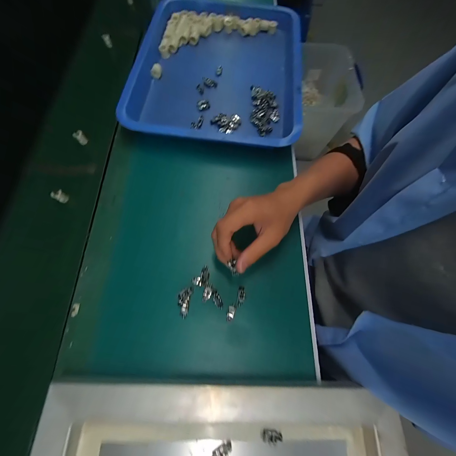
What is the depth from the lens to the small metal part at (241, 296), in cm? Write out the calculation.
Edge pixels: (242, 286), (238, 307)
Real size across the view ≈ 3.2 cm
Apparent size = √((242 - 238)² + (307 - 286)²) = 21 px
Focal length ≈ 210 px
Depth = focal length · real size / apparent size = 210 · 3.2 / 21 = 32.0 cm
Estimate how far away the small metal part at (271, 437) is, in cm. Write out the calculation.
Edge pixels: (261, 436), (282, 436)
Real size across the view ≈ 2.6 cm
Apparent size = 282 - 261 = 21 px
Depth = focal length · real size / apparent size = 210 · 2.6 / 21 = 26.0 cm
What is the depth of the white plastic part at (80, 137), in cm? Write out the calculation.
Edge pixels: (75, 131), (86, 145)
Real size across the view ≈ 3.2 cm
Apparent size = √((86 - 75)² + (145 - 131)²) = 18 px
Depth = focal length · real size / apparent size = 210 · 3.2 / 18 = 37.3 cm
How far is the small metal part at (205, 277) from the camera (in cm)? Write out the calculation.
Edge pixels: (205, 265), (204, 286)
Real size across the view ≈ 3.3 cm
Apparent size = √((205 - 204)² + (286 - 265)²) = 21 px
Depth = focal length · real size / apparent size = 210 · 3.3 / 21 = 33.0 cm
